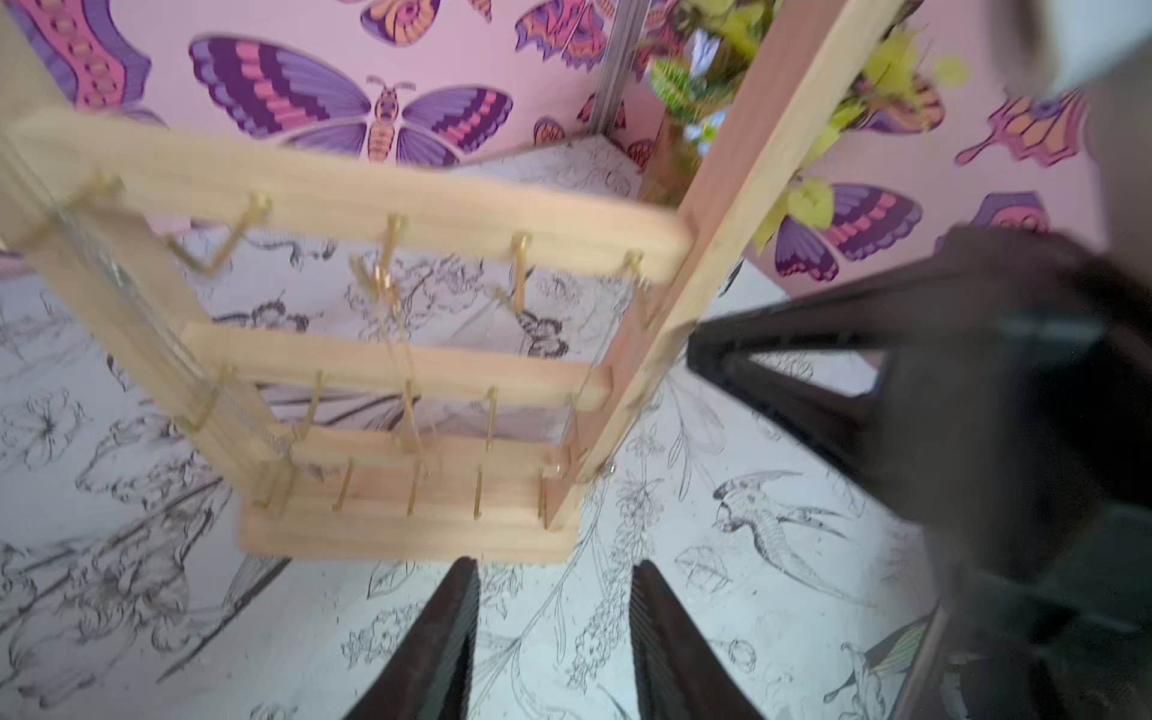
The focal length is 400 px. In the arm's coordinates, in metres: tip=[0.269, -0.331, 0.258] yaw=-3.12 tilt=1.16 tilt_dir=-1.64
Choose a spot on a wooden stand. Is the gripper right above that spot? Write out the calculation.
Wooden stand: at (90, 171)
Spot straight below the gripper: (486, 664)
Gap right in the picture ≈ -0.136 m
Gap up in the picture ≈ 0.085 m
Picture right, in the arm's axes = (cos(yaw), sin(yaw)) = (cos(-3.12), sin(-3.12)) = (-1.000, -0.022)
Picture up, in the arm's axes = (-sin(yaw), cos(yaw)) = (0.022, -1.000)
Move = gap right × picture right + gap up × picture up = -0.136 × (-1.000, -0.022) + 0.085 × (0.022, -1.000) = (0.138, -0.082) m
Target = tip + move = (0.269, -0.331) + (0.138, -0.082) = (0.407, -0.413) m
Distance to move = √(0.138² + (-0.082)²) = 0.161 m
Lined up (within 0.02 m)? 0.161 ≥ 0.02, so no
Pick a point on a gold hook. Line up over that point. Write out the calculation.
Gold hook: at (258, 211)
Spot straight below the gripper: (486, 664)
Gap right in the picture ≈ -0.094 m
Gap up in the picture ≈ 0.085 m
Picture right, in the arm's axes = (cos(yaw), sin(yaw)) = (cos(-3.12), sin(-3.12)) = (-1.000, -0.022)
Picture up, in the arm's axes = (-sin(yaw), cos(yaw)) = (0.022, -1.000)
Move = gap right × picture right + gap up × picture up = -0.094 × (-1.000, -0.022) + 0.085 × (0.022, -1.000) = (0.096, -0.083) m
Target = tip + move = (0.269, -0.331) + (0.096, -0.083) = (0.365, -0.414) m
Distance to move = √(0.096² + (-0.083)²) = 0.127 m
Lined up already (within 0.02 m)? 0.127 ≥ 0.02, so no
